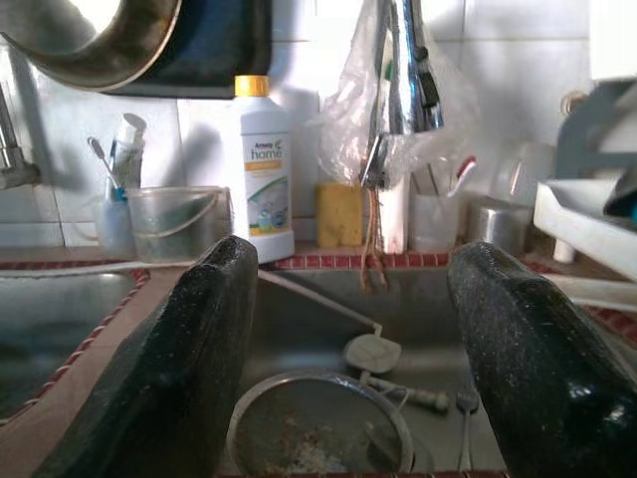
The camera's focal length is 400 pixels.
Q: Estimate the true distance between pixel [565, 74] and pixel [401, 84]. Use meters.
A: 0.336 meters
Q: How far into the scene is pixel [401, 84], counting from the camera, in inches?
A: 14.5 inches
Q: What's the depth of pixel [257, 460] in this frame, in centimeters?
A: 38.4 centimeters
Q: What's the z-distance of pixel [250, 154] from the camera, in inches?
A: 18.6 inches
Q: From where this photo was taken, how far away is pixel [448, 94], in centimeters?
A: 45.3 centimeters
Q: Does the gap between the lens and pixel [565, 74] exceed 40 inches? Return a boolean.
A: False
